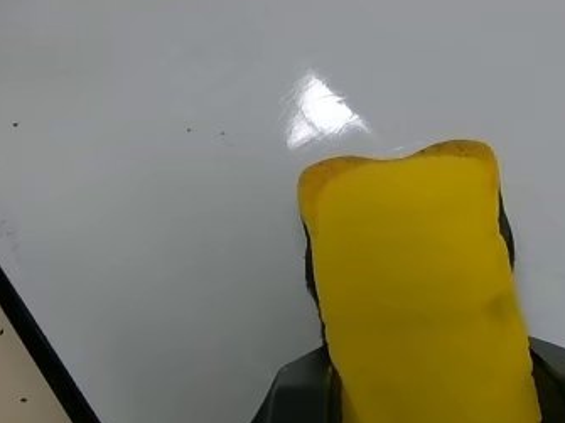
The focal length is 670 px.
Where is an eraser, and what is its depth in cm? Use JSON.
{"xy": [425, 327], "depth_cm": 8.7}
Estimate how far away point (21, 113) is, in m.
0.167
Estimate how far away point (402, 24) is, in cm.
15.4
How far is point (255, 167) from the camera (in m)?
0.150
